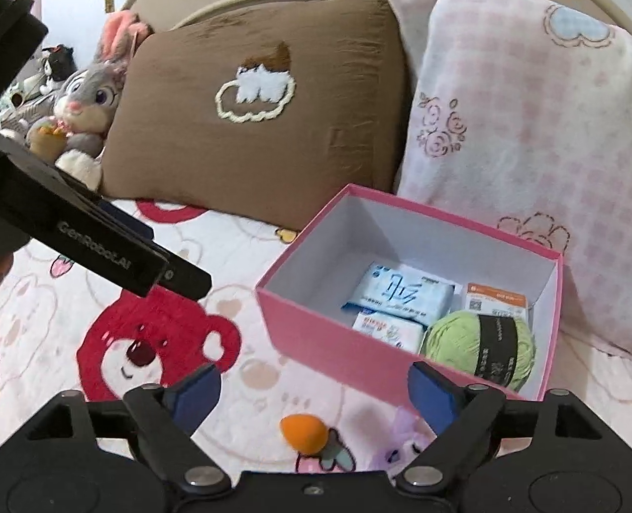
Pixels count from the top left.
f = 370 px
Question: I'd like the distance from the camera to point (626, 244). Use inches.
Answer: Approx. 12.3 inches.

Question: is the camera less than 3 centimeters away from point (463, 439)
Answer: No.

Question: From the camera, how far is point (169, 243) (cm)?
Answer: Approx. 59.1 centimeters.

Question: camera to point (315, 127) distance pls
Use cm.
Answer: Approx. 46.3 centimeters.

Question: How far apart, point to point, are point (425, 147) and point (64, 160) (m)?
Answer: Approx. 0.703 meters.

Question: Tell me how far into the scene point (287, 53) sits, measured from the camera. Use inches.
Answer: Approx. 17.9 inches.

